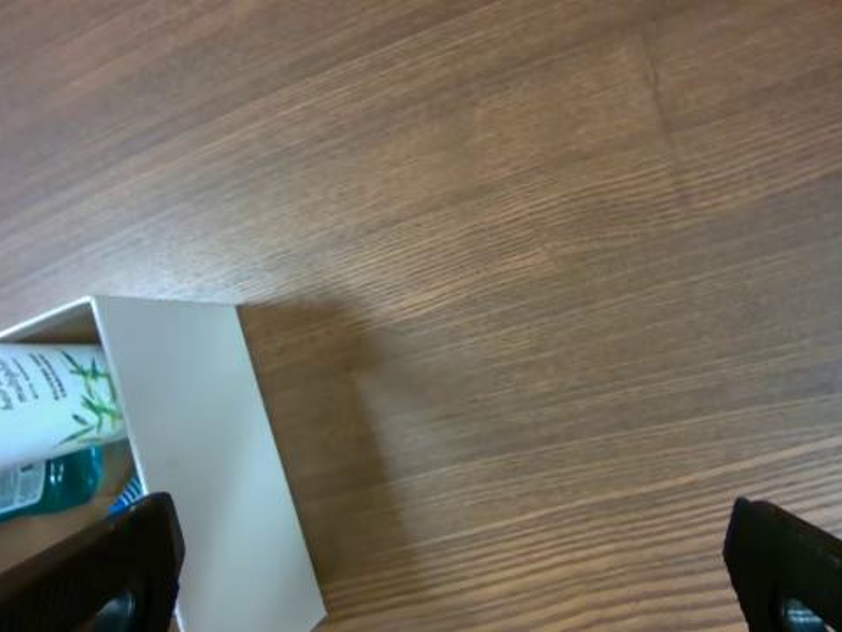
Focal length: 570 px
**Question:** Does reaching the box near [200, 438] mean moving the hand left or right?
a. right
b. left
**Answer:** b.

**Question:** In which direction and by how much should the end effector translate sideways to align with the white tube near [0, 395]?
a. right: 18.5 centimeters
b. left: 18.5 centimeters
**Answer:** b.

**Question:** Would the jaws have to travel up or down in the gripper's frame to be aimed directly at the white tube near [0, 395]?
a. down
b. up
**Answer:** a.

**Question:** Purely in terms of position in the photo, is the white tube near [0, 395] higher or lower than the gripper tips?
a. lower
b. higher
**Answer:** b.

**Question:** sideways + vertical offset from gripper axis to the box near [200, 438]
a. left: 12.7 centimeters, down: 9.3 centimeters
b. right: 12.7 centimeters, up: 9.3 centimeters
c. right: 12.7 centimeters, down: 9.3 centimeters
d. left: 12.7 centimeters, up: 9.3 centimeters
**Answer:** a.

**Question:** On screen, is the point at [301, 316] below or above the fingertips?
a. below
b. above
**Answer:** b.

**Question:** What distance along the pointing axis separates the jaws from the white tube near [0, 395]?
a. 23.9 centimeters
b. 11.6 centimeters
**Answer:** b.

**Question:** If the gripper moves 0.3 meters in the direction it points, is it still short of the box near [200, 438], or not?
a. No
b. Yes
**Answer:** a.

